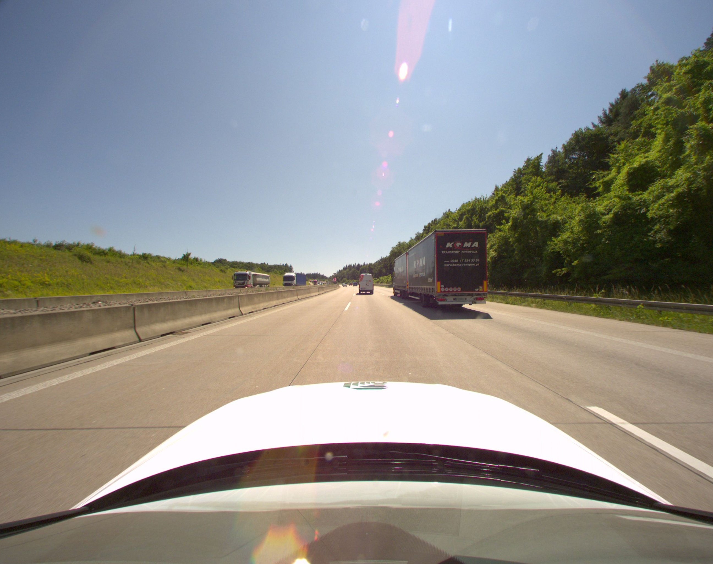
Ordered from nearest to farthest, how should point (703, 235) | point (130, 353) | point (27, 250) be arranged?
point (130, 353), point (703, 235), point (27, 250)

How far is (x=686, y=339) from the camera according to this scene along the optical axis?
22.5ft

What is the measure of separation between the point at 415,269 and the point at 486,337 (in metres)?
13.3

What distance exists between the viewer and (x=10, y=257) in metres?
25.8

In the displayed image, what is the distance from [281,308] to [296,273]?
47.5 meters

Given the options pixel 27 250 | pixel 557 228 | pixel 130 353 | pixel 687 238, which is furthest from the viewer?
pixel 27 250

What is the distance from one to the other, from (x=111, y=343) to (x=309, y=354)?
4.91 m

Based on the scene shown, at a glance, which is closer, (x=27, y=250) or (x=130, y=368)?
(x=130, y=368)

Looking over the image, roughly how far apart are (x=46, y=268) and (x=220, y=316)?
103 ft

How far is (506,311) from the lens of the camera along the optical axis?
13.6 meters

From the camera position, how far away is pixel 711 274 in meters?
10.8

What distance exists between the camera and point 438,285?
12.2m

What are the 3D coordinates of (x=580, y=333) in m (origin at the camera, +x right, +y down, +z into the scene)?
(6.36, 1.52, 7.75)

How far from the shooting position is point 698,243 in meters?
10.8

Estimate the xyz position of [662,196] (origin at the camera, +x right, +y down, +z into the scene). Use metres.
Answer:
(14.16, -3.90, 12.55)

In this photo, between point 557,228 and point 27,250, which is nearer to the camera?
point 557,228

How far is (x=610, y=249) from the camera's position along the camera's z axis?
13815mm

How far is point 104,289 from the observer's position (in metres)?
30.3

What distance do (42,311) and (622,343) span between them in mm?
14001

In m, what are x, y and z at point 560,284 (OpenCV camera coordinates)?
(14.50, 0.29, 19.41)

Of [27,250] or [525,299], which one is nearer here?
[525,299]

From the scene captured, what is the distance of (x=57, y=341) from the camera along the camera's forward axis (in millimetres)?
5385

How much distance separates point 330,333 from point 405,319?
4040 millimetres
